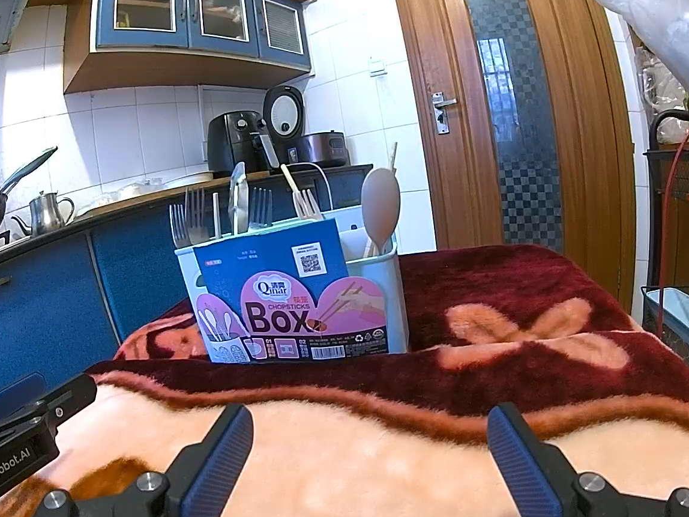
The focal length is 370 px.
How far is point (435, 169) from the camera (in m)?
1.432
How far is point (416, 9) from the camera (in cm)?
116.0
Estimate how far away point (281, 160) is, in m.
1.404
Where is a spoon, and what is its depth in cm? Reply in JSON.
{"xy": [379, 192], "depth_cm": 22.9}
